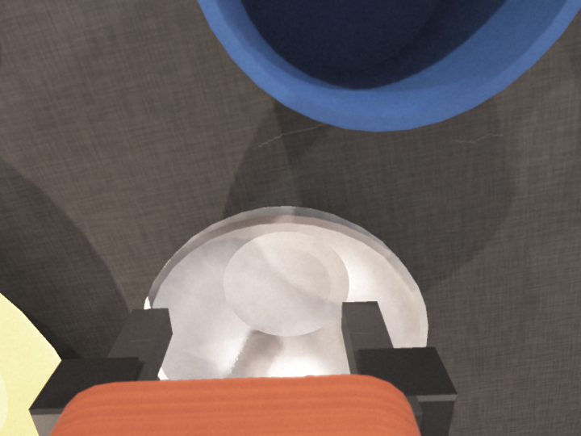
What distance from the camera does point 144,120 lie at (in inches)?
6.64

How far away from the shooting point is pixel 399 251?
0.639 feet

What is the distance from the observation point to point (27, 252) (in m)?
0.196

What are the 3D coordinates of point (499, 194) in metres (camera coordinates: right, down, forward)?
(0.092, -0.010, 0.182)

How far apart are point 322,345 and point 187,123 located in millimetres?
124

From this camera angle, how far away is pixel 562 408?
0.788 feet

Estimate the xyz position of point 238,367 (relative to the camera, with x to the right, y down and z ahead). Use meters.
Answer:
(-0.026, 0.074, 0.203)

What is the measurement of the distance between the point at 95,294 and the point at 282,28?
15.4 cm

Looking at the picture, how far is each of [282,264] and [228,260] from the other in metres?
0.025

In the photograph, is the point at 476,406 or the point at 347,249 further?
the point at 476,406

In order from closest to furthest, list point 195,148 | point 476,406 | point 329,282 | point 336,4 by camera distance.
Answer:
point 336,4 → point 195,148 → point 329,282 → point 476,406

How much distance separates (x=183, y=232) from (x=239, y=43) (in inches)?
4.96

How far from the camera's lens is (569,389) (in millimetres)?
234

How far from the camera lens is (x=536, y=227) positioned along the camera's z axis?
7.43 inches

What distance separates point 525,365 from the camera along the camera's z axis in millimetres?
226

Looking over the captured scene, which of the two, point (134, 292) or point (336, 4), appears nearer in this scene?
point (336, 4)

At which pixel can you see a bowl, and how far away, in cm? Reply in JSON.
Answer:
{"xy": [278, 295], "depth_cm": 20.2}

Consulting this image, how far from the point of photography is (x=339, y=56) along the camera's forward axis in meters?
0.154
